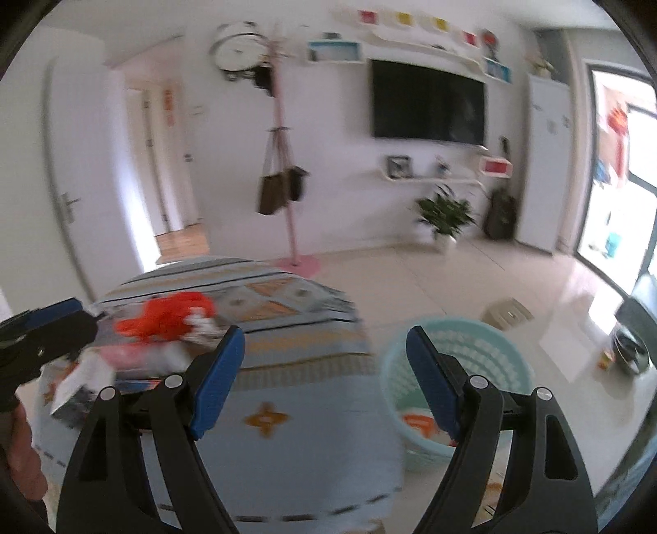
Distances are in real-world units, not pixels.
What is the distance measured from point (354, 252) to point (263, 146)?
1067 millimetres

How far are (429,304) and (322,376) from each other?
4.298ft

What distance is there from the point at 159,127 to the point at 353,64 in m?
2.49

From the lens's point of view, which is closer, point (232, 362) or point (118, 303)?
point (232, 362)

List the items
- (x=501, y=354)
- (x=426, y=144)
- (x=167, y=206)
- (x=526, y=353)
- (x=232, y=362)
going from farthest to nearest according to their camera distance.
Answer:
1. (x=167, y=206)
2. (x=426, y=144)
3. (x=526, y=353)
4. (x=501, y=354)
5. (x=232, y=362)

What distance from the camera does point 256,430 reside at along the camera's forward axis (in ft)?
0.64

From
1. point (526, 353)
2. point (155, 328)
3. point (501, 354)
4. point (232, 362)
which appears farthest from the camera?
point (526, 353)

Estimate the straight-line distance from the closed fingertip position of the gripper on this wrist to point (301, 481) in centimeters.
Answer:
14.4

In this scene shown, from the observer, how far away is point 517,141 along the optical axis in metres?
1.70

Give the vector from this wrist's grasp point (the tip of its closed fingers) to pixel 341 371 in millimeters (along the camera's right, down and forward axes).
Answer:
(13, 74, 123)

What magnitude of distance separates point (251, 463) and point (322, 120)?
1804 mm

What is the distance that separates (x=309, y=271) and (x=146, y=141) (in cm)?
274.0

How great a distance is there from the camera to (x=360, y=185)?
1.80 meters

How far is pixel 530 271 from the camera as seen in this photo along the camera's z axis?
158.2cm

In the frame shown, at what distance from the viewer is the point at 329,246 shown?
201.1 centimetres

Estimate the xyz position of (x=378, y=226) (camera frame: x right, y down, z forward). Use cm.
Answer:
(40.5, -32.5, 198.2)

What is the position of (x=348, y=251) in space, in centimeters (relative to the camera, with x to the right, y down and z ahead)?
(16.1, -12.8, 201.7)

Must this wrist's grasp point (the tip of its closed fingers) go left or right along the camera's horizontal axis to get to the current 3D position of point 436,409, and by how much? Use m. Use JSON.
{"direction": "right", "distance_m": 0.038}

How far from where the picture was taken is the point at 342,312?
339 millimetres

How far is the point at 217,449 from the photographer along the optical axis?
0.568 ft

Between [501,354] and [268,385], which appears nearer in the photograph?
[268,385]

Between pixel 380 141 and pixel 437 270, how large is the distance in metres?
1.02

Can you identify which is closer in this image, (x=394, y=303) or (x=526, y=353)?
(x=526, y=353)

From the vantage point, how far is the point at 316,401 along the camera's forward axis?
22.3cm

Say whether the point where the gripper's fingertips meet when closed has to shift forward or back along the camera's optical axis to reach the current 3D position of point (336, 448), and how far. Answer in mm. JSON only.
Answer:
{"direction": "forward", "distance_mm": 52}

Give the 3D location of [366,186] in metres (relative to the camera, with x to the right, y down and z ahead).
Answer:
(0.286, -0.603, 1.810)

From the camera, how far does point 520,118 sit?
158.0cm
